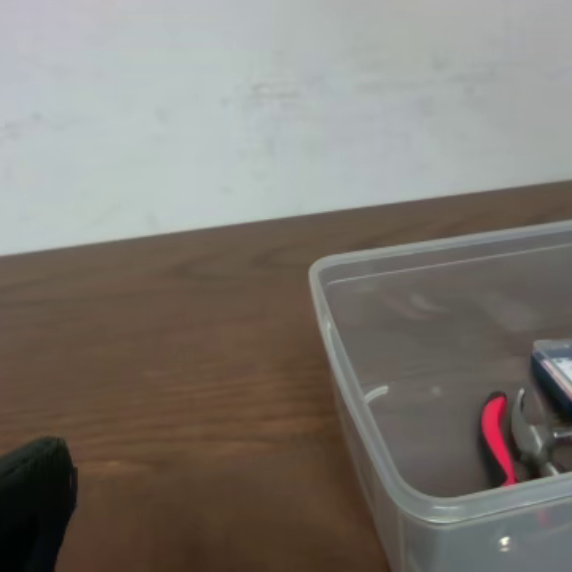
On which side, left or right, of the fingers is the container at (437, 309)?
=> In this image, the container at (437, 309) sits on the gripper's right.
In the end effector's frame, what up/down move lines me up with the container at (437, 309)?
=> For the arm to point straight at the container at (437, 309), its up/down shift in the gripper's own frame is 102 mm down.
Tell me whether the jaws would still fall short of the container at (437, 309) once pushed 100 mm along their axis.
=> Yes.
